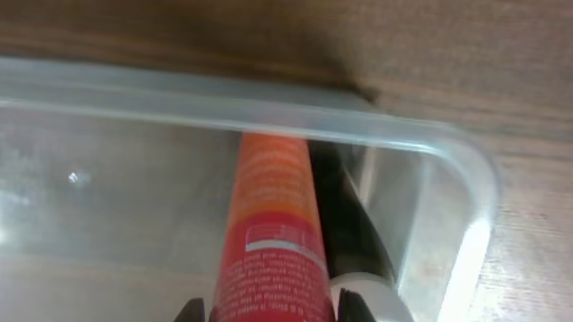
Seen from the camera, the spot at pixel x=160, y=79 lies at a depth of 20 centimeters.
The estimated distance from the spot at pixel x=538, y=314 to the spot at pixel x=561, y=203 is 7 centimeters.
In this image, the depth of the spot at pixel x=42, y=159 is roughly 22 centimeters.
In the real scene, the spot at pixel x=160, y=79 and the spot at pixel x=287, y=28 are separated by 7 centimeters, point to point.
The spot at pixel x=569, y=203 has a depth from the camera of 23 centimeters.
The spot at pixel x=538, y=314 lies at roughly 25 centimeters from the camera.
